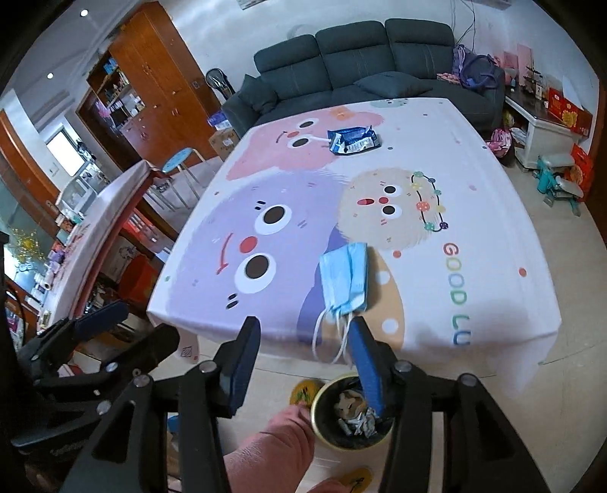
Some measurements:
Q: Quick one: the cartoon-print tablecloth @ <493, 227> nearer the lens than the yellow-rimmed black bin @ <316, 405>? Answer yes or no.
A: yes
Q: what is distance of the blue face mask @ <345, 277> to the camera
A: roughly 243 mm
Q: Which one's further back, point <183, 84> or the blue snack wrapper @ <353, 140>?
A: point <183, 84>
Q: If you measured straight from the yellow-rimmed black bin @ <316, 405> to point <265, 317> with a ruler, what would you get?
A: roughly 434 mm
